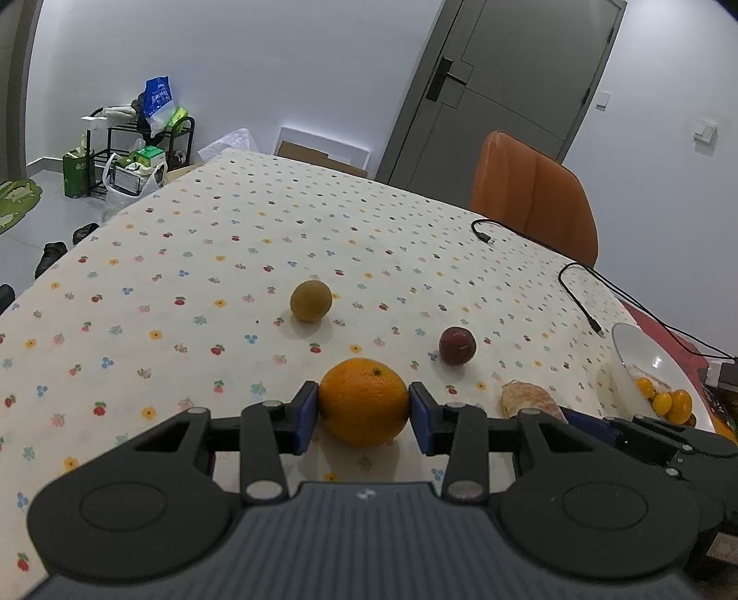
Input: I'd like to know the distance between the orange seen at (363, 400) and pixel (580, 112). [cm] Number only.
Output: 195.3
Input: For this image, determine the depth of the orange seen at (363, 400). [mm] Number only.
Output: 133
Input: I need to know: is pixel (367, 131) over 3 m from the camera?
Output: no
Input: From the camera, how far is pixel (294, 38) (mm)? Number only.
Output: 1209
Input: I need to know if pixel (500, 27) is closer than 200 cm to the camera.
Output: yes
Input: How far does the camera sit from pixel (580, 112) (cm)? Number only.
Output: 132.3
